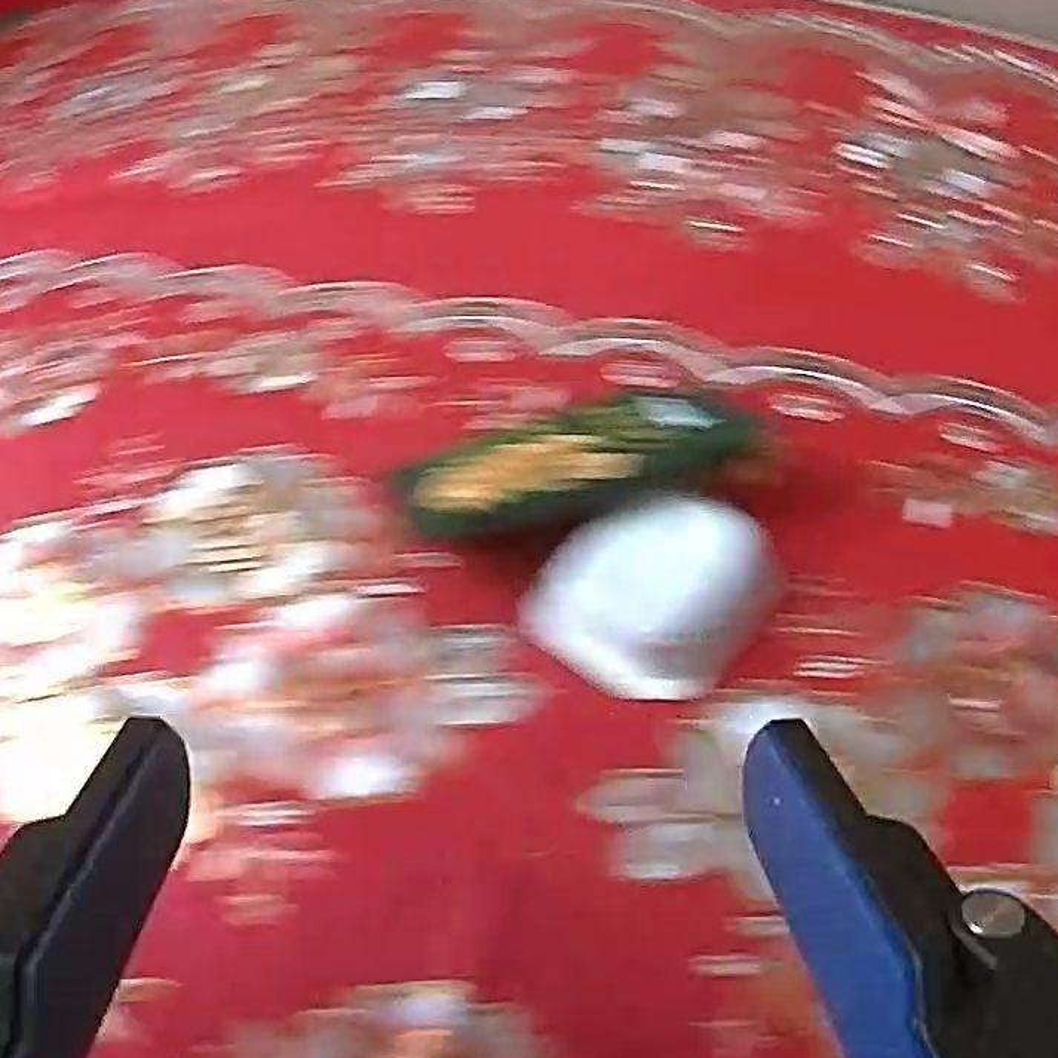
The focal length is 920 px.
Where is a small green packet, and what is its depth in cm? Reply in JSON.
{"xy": [552, 471], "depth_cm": 21.5}
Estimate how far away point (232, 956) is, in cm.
17.3
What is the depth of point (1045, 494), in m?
0.222
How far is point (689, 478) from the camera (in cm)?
21.4
